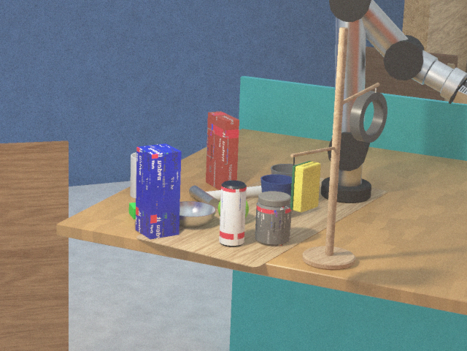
Q: What distance separates the box at 157,191 from the camera?
A: 2.46 metres.
Q: I'd like the distance from the camera to the can at 233,213.
A: 2.43 metres.
Q: Can you tell how far pixel 281,72 is from the camera?
A: 5.75 metres.
Q: The jar at 273,219 is less than 1.6 metres from camera, true? (Y/N)
A: N.
Q: I need to know: is pixel 451,63 over 2 metres from the camera? (Y/N)
A: Y.
